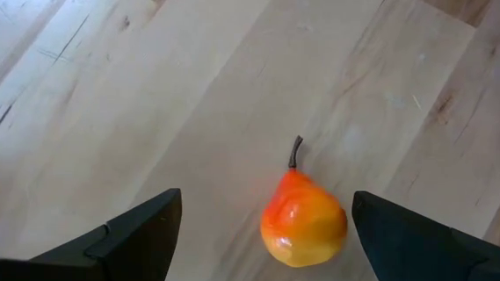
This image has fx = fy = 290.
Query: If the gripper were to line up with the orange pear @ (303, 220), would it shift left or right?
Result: right
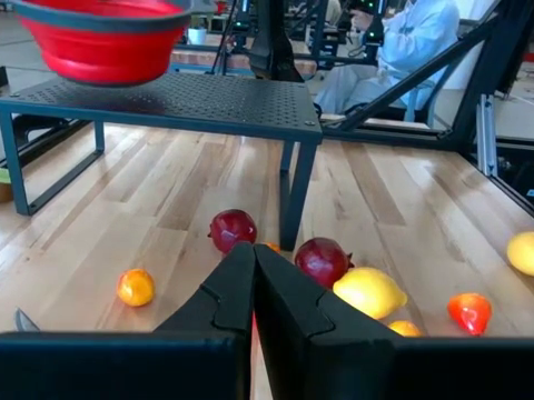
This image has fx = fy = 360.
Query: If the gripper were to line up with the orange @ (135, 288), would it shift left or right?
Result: left
